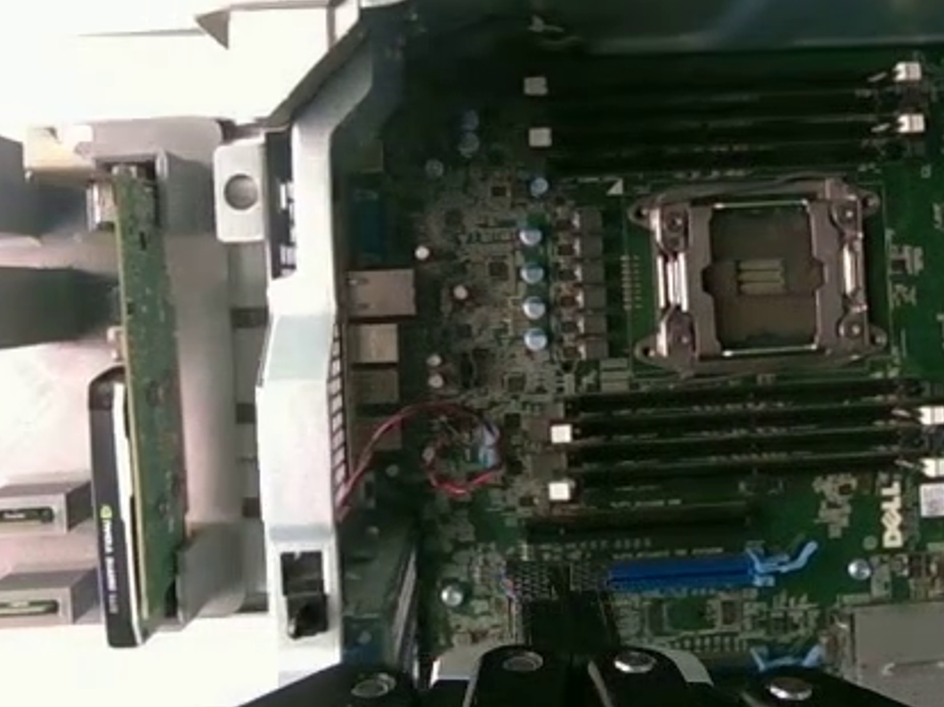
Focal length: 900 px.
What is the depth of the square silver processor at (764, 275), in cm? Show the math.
True size ≈ 8.4 cm
Edges: (657, 282), (864, 269)
Apparent size = √((864 - 657)² + (282 - 269)²) = 207 px
Distance from the camera = focal length · true size / apparent size = 900 · 8.4 / 207 = 36.5 cm
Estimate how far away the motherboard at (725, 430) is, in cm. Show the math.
True size ≈ 25.1 cm
Edges: (724, 57), (727, 675)
Apparent size = √((727 - 724)² + (675 - 57)²) = 618 px
Distance from the camera = focal length · true size / apparent size = 900 · 25.1 / 618 = 36.6 cm
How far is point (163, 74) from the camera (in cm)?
38.1
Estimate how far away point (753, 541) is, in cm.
36.3
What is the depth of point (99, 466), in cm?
29.4
